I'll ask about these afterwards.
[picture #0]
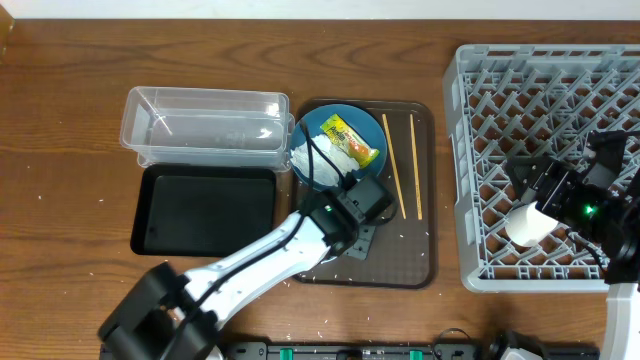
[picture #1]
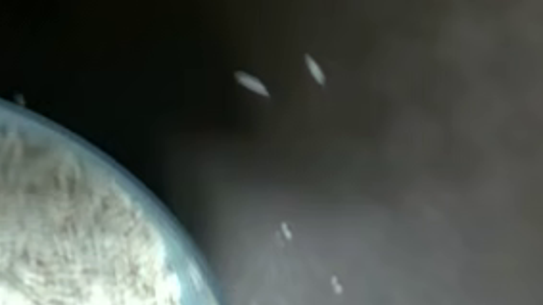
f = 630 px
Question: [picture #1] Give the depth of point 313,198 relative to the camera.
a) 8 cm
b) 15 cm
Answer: b

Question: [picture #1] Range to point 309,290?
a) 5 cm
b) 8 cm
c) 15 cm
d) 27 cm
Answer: c

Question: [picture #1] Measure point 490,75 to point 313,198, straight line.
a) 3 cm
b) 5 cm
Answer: b

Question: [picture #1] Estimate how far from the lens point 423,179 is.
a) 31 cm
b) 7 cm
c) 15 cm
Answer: c

